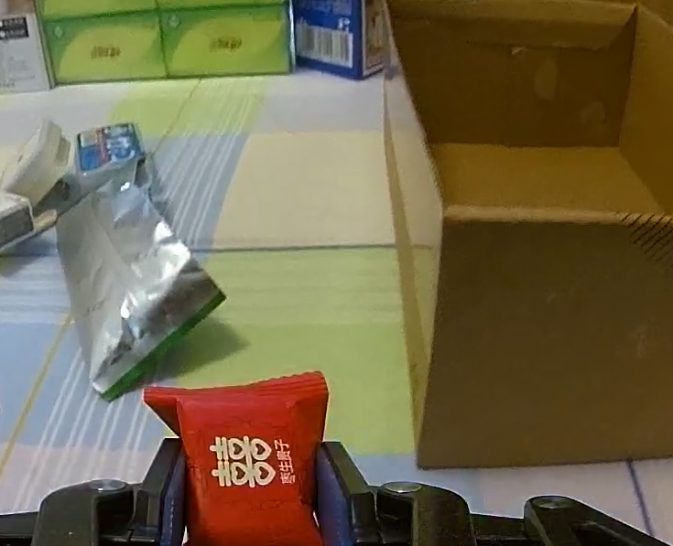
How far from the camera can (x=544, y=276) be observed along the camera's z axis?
23.3 centimetres

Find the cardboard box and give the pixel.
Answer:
(602,293)

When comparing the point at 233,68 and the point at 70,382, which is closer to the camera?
the point at 70,382

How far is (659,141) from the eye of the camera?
47.4cm

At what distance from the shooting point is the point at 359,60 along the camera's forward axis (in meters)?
0.669

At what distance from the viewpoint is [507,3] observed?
1.589ft

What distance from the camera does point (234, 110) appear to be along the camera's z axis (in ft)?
2.043

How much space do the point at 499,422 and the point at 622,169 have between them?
0.334m

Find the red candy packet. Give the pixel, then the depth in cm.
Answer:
(254, 476), 12.8 cm

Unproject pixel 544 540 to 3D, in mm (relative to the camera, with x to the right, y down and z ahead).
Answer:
(28, 34, 81)

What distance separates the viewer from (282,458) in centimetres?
13.2

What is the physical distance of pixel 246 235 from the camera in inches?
17.87

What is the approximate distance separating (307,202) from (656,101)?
0.913 feet

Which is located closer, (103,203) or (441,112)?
(103,203)

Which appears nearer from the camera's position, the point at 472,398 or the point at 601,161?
the point at 472,398

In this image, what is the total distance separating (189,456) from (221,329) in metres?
0.251

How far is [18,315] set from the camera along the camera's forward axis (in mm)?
385

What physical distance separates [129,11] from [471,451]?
569mm

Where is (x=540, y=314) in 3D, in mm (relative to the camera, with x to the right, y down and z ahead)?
(75, 15, 242)
